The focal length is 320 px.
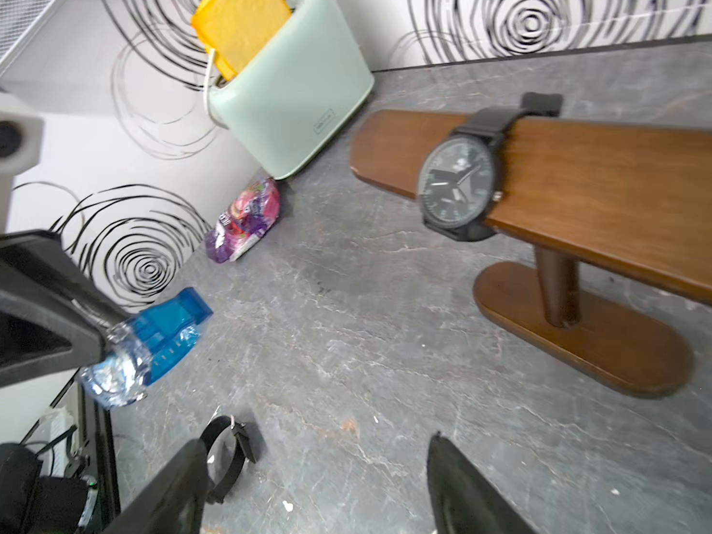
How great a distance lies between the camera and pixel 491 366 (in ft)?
0.85

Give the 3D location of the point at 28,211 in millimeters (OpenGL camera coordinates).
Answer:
(-544, 87, -475)

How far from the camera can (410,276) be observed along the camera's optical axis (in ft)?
1.10

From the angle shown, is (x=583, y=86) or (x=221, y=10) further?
(x=221, y=10)

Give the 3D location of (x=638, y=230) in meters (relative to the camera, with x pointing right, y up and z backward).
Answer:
(0.092, 0.011, -0.119)

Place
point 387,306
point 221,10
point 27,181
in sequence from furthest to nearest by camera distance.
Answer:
1. point 27,181
2. point 221,10
3. point 387,306

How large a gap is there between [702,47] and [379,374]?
0.38 meters

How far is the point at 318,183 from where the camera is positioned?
501 millimetres

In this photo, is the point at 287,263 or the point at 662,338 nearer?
the point at 662,338

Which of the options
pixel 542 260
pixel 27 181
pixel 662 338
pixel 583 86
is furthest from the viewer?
pixel 27 181

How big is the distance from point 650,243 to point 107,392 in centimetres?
23.5

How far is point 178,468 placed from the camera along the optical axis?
0.239 ft

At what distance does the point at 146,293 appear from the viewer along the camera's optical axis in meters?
0.64

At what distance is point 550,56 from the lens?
1.314ft

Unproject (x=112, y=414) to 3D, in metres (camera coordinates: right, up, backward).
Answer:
(-0.385, -0.217, -0.466)

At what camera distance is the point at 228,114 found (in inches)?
17.93

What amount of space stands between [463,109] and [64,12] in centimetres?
59.5

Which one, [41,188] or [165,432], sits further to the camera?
[41,188]

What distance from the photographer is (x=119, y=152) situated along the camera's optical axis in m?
0.53

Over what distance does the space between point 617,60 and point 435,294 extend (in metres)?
0.28

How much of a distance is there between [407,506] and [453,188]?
0.21 metres

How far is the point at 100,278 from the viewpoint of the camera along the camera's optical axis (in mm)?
574

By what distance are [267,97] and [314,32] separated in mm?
102
